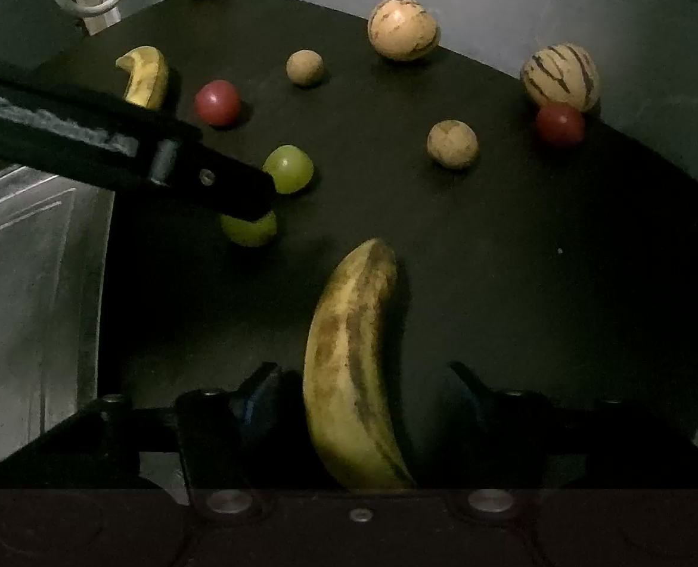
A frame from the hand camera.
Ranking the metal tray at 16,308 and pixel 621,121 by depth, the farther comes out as pixel 621,121.
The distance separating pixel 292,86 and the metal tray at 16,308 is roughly 9.5 in.
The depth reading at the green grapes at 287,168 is 8.8 in.
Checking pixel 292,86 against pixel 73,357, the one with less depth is pixel 73,357.
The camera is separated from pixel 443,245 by 8.3 in.
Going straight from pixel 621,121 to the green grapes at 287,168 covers 8.9 in.
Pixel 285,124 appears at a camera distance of 10.9 in.
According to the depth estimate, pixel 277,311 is 7.9 in from the camera.
